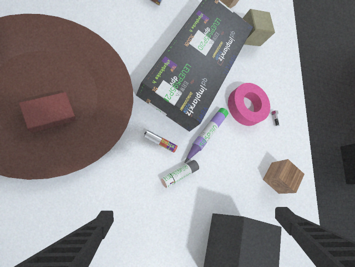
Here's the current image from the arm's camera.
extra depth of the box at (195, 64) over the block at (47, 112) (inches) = 2
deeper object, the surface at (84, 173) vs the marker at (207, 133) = marker at (207, 133)
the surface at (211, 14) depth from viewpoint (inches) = 13
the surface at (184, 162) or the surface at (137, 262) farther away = surface at (184, 162)
